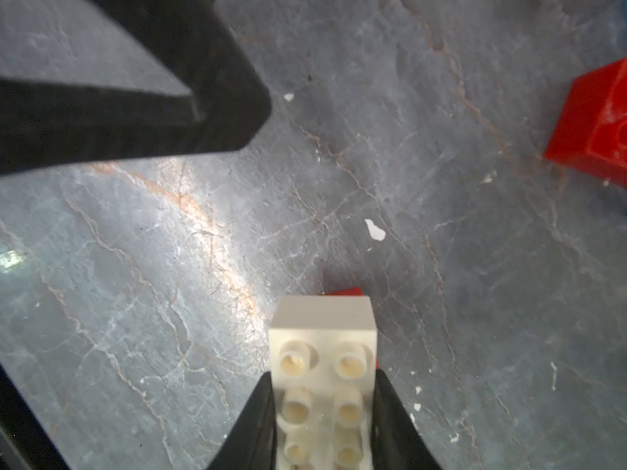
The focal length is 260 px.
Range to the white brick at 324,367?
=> about 0.078 m
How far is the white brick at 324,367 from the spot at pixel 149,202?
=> about 0.098 m
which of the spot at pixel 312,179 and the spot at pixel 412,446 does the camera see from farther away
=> the spot at pixel 312,179
